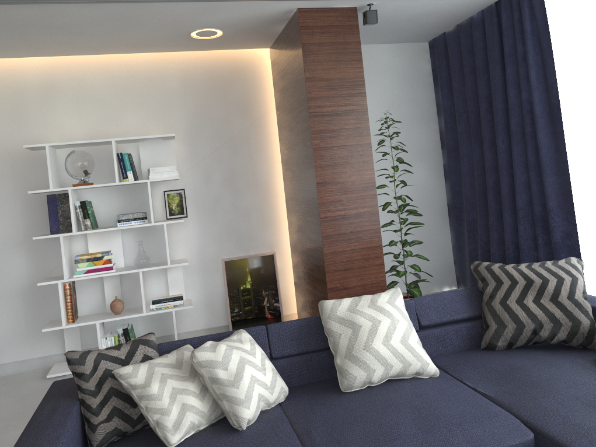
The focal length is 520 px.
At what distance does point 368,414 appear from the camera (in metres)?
2.22

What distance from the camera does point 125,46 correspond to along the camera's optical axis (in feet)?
13.3

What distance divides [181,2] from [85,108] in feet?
5.23

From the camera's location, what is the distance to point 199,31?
3863 mm

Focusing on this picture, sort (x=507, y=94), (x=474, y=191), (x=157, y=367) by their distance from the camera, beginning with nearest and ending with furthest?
(x=157, y=367)
(x=507, y=94)
(x=474, y=191)

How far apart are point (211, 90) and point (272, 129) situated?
660mm

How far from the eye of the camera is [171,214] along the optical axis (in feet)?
14.8

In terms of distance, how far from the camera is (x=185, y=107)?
4.54 meters

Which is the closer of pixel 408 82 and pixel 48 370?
pixel 48 370

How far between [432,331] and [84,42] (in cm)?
325

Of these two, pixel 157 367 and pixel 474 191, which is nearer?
pixel 157 367

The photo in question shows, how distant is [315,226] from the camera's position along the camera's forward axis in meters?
3.83

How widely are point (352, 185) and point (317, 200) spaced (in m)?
0.29

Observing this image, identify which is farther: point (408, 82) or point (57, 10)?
point (408, 82)

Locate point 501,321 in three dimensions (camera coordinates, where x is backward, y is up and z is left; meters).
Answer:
(-2.76, -0.51, -1.07)

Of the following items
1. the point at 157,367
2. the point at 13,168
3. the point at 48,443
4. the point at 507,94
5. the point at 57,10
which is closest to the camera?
the point at 48,443

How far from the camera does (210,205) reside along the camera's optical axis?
4646mm

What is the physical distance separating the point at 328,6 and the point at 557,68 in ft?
5.47

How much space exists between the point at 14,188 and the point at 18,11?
1.64 meters

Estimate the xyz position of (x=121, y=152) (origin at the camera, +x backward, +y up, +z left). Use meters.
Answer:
(-4.22, 0.59, 1.46)

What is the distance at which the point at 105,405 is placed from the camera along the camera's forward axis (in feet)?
7.28

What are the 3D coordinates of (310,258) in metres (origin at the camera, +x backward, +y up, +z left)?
(-4.07, -0.27, -0.10)

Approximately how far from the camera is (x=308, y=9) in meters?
3.59
